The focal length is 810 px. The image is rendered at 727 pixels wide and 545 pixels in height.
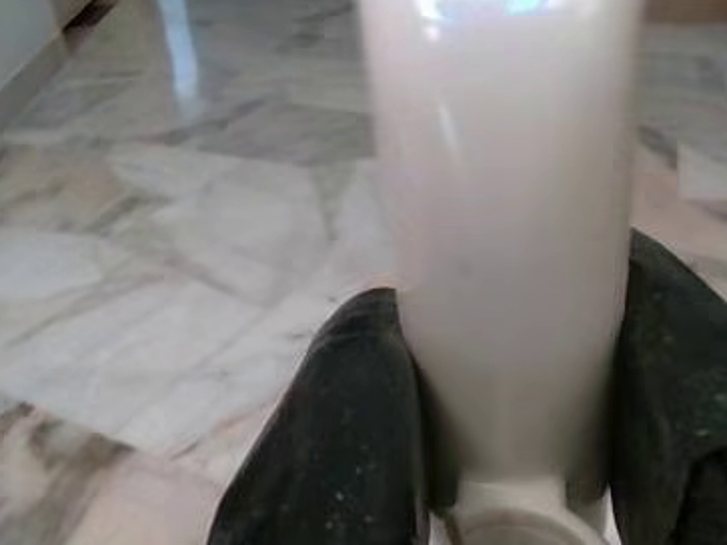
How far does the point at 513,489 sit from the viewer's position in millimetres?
72

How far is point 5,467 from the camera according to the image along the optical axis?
3.717 ft

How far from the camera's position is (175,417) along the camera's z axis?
1.182 meters

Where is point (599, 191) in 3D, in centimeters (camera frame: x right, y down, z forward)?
(1.9, -0.7, 6.5)

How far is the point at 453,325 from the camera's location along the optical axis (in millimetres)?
69

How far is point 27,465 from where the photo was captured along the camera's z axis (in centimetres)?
113.0

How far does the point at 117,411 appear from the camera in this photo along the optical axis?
3.950ft

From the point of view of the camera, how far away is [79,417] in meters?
1.199

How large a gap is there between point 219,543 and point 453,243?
0.034 m

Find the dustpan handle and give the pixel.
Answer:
[501,157]

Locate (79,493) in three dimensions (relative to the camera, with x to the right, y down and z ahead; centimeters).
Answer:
(-37.3, 29.3, 108.1)

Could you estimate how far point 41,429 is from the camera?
1.186 meters
